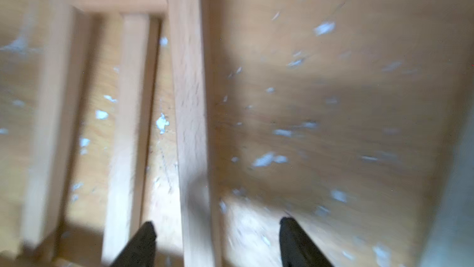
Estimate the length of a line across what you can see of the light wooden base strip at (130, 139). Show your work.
True span: about 2.5 cm
Endpoints: (114, 138), (148, 141)
Span in the image = sqrt((148 - 114)^2 + (141 - 138)^2) = 34 px
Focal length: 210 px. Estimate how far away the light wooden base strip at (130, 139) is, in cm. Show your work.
Distance = focal length * true span / span in the image = 210 * 2.5 / 34 = 15.4 cm
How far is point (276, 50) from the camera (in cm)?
13.0
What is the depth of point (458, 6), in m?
0.11
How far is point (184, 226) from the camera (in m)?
0.12
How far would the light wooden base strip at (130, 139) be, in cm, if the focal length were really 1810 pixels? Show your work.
Distance = focal length * true span / span in the image = 1810 * 2.5 / 34 = 133.1 cm
